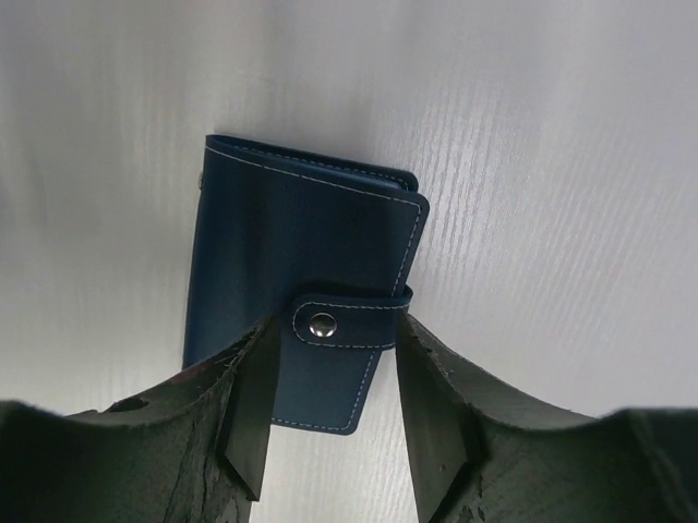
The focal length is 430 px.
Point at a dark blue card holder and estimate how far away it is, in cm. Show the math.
Position in the image: (307, 239)
Edges: (192, 268), (399, 309)
Apparent span = √((399 − 192)² + (309 − 268)²) = 211 px
True span ≈ 7.6 cm
Depth = focal length × true span / apparent span = 430 × 7.6 / 211 = 15.5 cm
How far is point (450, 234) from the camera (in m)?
0.16
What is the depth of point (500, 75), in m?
0.14
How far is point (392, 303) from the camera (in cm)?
15.2
